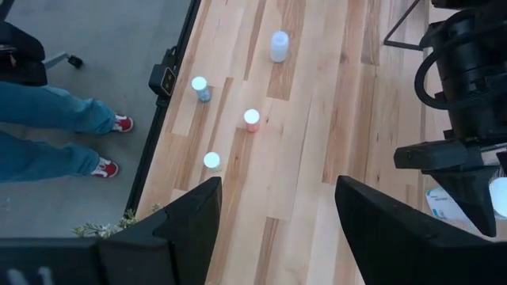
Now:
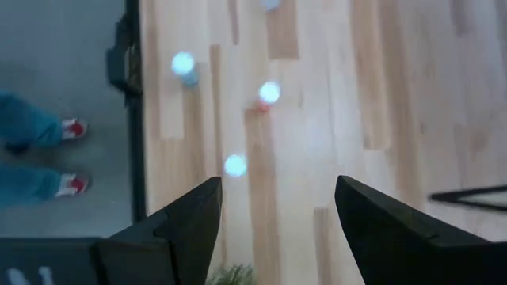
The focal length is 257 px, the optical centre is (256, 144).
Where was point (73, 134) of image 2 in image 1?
[121, 128]
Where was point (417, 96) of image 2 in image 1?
[380, 153]
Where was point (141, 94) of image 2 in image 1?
[169, 98]
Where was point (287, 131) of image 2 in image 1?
[264, 151]
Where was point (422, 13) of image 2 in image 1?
[399, 90]
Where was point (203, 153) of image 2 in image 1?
[197, 150]
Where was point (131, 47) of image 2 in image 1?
[174, 67]
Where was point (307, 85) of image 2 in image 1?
[289, 122]
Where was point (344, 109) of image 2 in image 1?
[313, 147]
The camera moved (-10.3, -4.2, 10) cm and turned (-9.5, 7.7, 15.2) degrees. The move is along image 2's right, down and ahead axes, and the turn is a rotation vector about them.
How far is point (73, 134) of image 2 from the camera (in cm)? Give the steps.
In image 1: (121, 128)
Lens distortion: small
With the camera's turn undone = (121, 128) rotated by (9.5, -7.7, -15.2) degrees = (66, 127)
Disparity in x = 66 − 73 = -7 px, too small to triangulate
Depth ≈ 107.5 cm
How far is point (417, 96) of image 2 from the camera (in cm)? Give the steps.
In image 1: (380, 153)
Lens distortion: small
With the camera's turn undone = (380, 153) rotated by (9.5, -7.7, -15.2) degrees = (334, 84)
Disparity in x = 334 − 417 = -83 px
Pixels from centre = 334 − 256 = 78 px
Depth = (focal length × move right − pixels from centre × move ahead) ÷ disparity = (257 × (-10.3) − 78 × 10) ÷ (-83) = (-2647.1 − 780) ÷ (-83) = -3427.1 ÷ (-83) = 41.3 cm
